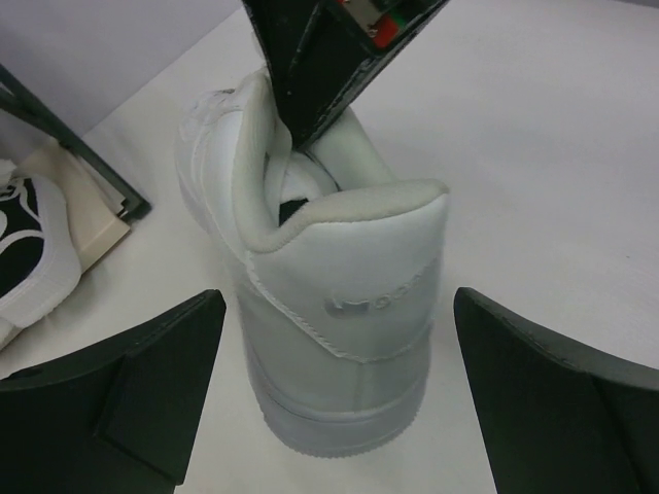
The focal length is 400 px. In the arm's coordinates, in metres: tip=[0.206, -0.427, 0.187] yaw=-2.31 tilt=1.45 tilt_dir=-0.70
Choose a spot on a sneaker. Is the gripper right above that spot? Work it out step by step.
Sneaker: pixel (331, 242)
Where the gripper would land: (404, 397)
Error right in the image ≈ 0.014 m (measured parallel to the ground, though from here the point appears left of the landing spot)
Error up in the image ≈ -0.010 m (measured parallel to the ground, though from here the point appears above the landing spot)
Image right, in the arm's axes = (cos(yaw), sin(yaw)) = (cos(-2.31), sin(-2.31)) = (-0.674, -0.739)
Image up, in the arm's axes = (-sin(yaw), cos(yaw)) = (0.739, -0.674)
Move = error right · image right + error up · image up = 0.014 · (-0.674, -0.739) + (-0.010) · (0.739, -0.674) = (-0.017, -0.004) m
Target = tip + move = (0.206, -0.427) + (-0.017, -0.004) = (0.189, -0.431) m
Distance to move = √((-0.017)² + (-0.004)²) = 0.017 m
Lined up (within 0.02 m)? 0.017 < 0.02, so yes
